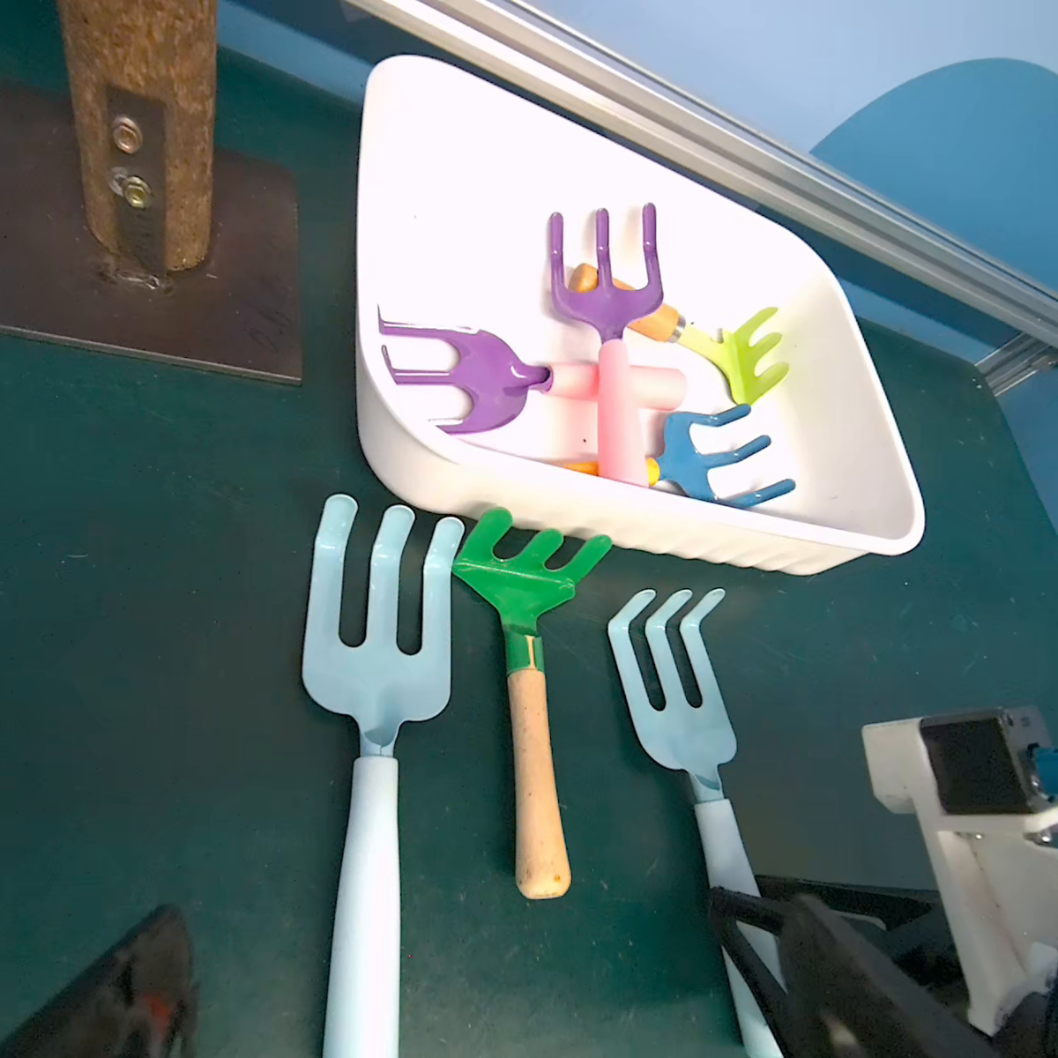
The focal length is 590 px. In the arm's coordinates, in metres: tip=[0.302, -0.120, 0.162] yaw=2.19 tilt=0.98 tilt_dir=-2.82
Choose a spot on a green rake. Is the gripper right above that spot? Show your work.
Green rake: pixel (525, 585)
Where the gripper would land: (322, 877)
Error right in the image: about 0.085 m
Error up in the image: about 0.121 m
Image right, in the arm's axes = (cos(yaw), sin(yaw)) = (cos(2.19), sin(2.19)) = (-0.580, 0.814)
Image up, in the arm's axes = (-sin(yaw), cos(yaw)) = (-0.814, -0.580)
Move = error right * image right + error up * image up = 0.085 * (-0.580, 0.814) + 0.121 * (-0.814, -0.580) = (-0.148, -0.001) m
Goal = tip + move = (0.302, -0.120) + (-0.148, -0.001) = (0.154, -0.121) m
Length of the move = sqrt((-0.148)^2 + (-0.001)^2) = 0.148 m
Lined up (within 0.02 m)? 0.148 >= 0.02, so no
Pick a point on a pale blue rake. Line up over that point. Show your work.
Pale blue rake: pixel (375, 659)
Where the gripper would land: (322, 877)
Error right in the image: about 0.013 m
Error up in the image: about 0.078 m
Image right, in the arm's axes = (cos(yaw), sin(yaw)) = (cos(2.19), sin(2.19)) = (-0.580, 0.814)
Image up, in the arm's axes = (-sin(yaw), cos(yaw)) = (-0.814, -0.580)
Move = error right * image right + error up * image up = 0.013 * (-0.580, 0.814) + 0.078 * (-0.814, -0.580) = (-0.071, -0.035) m
Goal = tip + move = (0.302, -0.120) + (-0.071, -0.035) = (0.231, -0.155) m
Length of the move = sqrt((-0.071)^2 + (-0.035)^2) = 0.079 m
Lined up to begin with (within 0.02 m)? 0.079 >= 0.02, so no
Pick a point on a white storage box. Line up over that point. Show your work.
White storage box: pixel (704, 541)
Where the gripper would land: (322, 877)
Error right in the image: about 0.182 m
Error up in the image: about 0.152 m
Image right, in the arm's axes = (cos(yaw), sin(yaw)) = (cos(2.19), sin(2.19)) = (-0.580, 0.814)
Image up, in the arm's axes = (-sin(yaw), cos(yaw)) = (-0.814, -0.580)
Move = error right * image right + error up * image up = 0.182 * (-0.580, 0.814) + 0.152 * (-0.814, -0.580) = (-0.229, 0.060) m
Goal = tip + move = (0.302, -0.120) + (-0.229, 0.060) = (0.073, -0.060) m
Length of the move = sqrt((-0.229)^2 + 0.060^2) = 0.237 m
Lined up to begin with (within 0.02 m)? 0.237 >= 0.02, so no
